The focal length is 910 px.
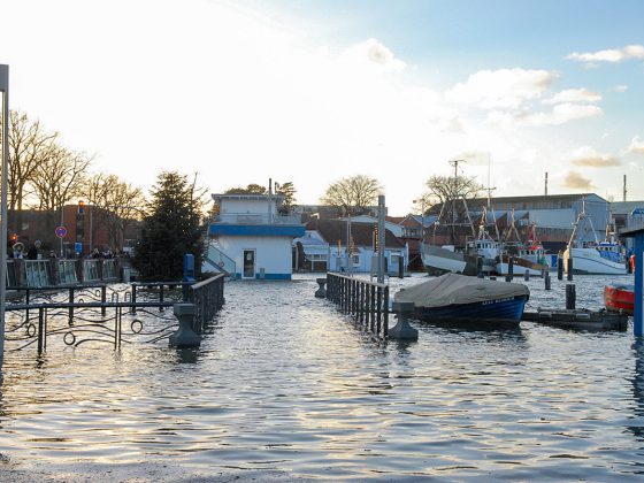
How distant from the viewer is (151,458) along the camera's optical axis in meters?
8.29

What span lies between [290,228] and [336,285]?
2992cm

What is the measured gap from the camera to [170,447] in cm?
878

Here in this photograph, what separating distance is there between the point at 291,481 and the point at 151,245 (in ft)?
133

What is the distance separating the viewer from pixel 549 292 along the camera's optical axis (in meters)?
58.3

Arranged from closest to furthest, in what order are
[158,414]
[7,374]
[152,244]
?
[158,414], [7,374], [152,244]

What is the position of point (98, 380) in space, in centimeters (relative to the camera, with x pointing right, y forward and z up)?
(-338, 1364, -210)

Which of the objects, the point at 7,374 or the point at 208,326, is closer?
the point at 7,374

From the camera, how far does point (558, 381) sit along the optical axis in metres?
14.7

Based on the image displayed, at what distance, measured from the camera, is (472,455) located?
8722 mm

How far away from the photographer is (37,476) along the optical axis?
24.3 ft

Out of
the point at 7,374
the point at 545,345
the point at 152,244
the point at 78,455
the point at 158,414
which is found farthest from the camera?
the point at 152,244

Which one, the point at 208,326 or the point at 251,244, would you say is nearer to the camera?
the point at 208,326

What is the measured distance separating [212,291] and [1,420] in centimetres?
1812

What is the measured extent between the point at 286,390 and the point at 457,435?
12.2 feet

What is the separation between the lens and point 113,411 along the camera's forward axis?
35.5 feet

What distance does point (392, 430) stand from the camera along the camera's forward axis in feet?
32.8

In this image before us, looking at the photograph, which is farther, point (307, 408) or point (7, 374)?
point (7, 374)

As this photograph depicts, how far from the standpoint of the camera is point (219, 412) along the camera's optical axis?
10.9 metres

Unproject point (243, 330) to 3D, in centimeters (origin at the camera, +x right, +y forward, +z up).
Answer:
(-204, 2342, -231)

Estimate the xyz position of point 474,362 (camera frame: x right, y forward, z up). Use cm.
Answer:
(291, 1737, -232)

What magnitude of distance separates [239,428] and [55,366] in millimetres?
6401

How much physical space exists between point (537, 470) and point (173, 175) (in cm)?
4091
